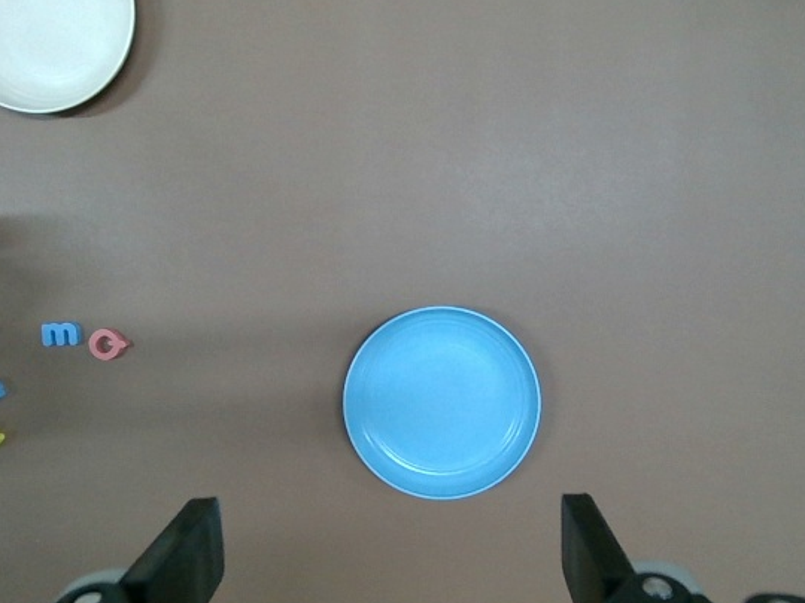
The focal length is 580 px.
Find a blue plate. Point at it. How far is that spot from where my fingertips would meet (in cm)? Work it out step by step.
Where the fingertips would meet: at (393, 503), depth ≈ 16.4 cm
Blue plate: at (443, 389), depth ≈ 59.1 cm
Ahead = object depth − fingertip depth = 59.1 − 16.4 = 42.7 cm
Right of the fingertips ≈ 2.3 cm
Down from the fingertips ≈ 3.8 cm
Distance = √(ahead² + right² + down²) = √(42.7² + 2.3² + 3.8²) = 42.9 cm
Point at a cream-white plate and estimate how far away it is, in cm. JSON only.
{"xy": [45, 8], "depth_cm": 56.9}
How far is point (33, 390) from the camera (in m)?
0.60
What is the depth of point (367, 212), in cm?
58.4
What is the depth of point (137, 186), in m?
0.59
